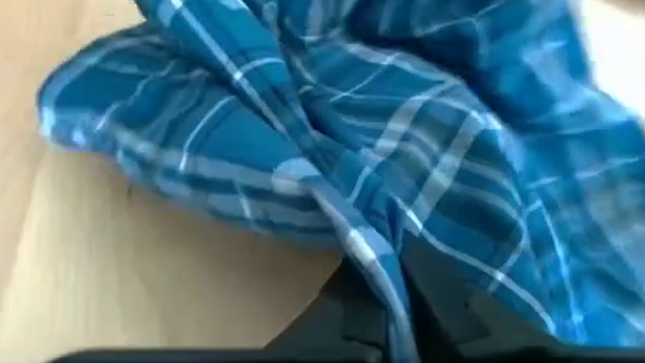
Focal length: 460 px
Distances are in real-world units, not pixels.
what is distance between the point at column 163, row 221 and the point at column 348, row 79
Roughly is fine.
It's about 9 centimetres.
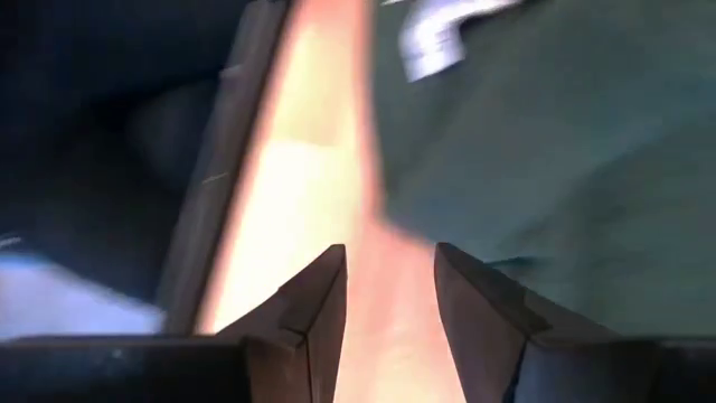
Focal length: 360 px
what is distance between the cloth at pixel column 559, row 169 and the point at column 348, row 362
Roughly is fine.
It's about 13 centimetres.
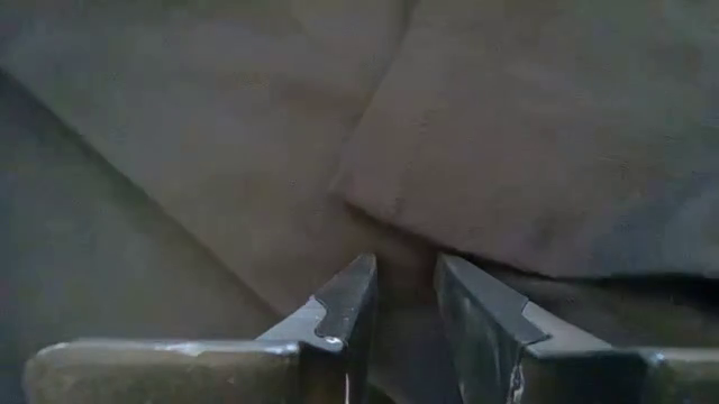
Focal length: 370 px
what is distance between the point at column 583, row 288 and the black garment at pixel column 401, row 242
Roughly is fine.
It's about 5 centimetres.
